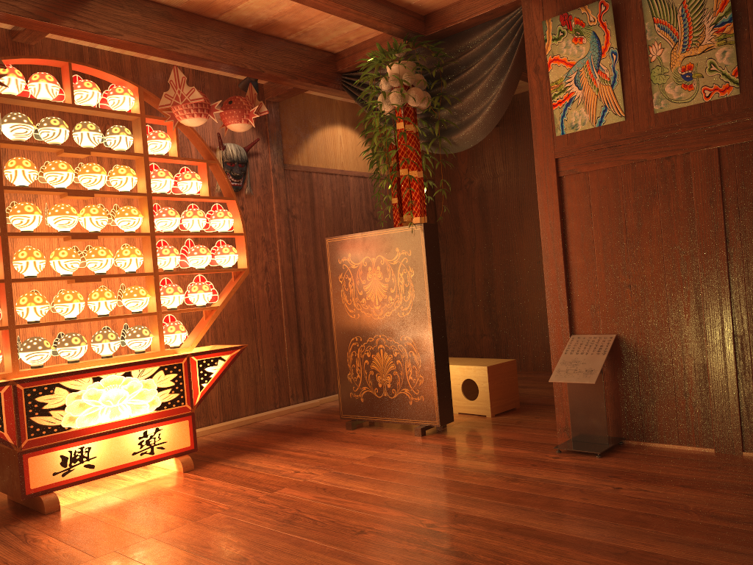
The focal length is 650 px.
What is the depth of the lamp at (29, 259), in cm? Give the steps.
Edge pixels: (18, 250), (39, 272)
True size ≈ 15.2 cm
Size in the image = √((39 - 18)² + (272 - 250)²) = 30 px
Depth = focal length × true size / size in the image = 650 × 15.2 / 30 = 329.3 cm
